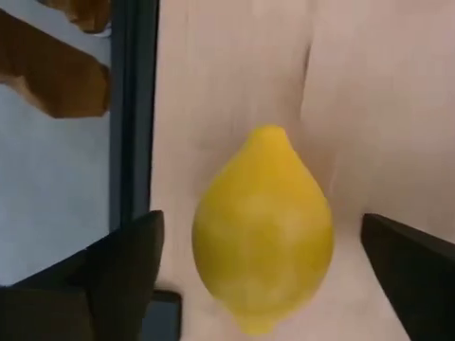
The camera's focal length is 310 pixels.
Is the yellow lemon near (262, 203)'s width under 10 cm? Yes
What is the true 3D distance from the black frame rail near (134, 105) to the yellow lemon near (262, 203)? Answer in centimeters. Approx. 6.6 cm
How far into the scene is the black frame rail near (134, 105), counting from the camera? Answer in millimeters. Approx. 118 mm
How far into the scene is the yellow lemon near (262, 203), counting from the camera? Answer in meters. Approx. 0.084 m
